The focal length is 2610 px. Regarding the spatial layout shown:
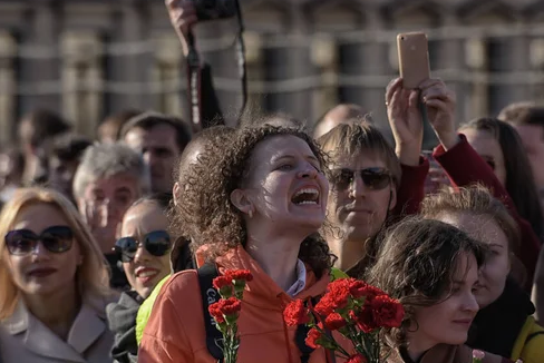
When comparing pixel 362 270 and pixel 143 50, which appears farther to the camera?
pixel 143 50

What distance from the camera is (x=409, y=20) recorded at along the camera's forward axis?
1638 inches

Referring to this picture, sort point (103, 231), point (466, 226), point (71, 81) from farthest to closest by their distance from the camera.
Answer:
point (71, 81) > point (103, 231) > point (466, 226)

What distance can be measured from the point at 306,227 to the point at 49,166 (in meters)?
8.37

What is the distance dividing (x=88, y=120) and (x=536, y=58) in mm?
6792

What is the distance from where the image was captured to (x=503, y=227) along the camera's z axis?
905 centimetres

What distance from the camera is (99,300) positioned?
10.3m

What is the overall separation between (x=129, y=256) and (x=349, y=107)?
6.44ft

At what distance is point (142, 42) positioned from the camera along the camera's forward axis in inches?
1615

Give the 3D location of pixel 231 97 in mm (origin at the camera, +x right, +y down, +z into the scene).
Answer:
(-612, -1265, 39248)

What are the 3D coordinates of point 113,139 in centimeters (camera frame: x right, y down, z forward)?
(-92, -24, 1514)

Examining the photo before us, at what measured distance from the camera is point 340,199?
960 cm

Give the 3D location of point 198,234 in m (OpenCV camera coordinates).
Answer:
(-0.22, 0.16, 7.94)

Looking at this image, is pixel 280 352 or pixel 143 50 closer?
pixel 280 352

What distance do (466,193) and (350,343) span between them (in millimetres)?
1619

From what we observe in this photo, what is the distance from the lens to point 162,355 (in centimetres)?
743

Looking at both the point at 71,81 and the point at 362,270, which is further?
the point at 71,81

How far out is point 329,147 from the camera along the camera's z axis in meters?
9.76

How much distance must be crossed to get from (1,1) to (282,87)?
4.90m

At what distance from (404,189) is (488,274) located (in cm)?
109

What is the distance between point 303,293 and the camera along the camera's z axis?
7641 mm

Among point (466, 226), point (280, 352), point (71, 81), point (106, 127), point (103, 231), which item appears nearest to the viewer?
point (280, 352)

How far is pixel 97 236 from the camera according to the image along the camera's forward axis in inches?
465
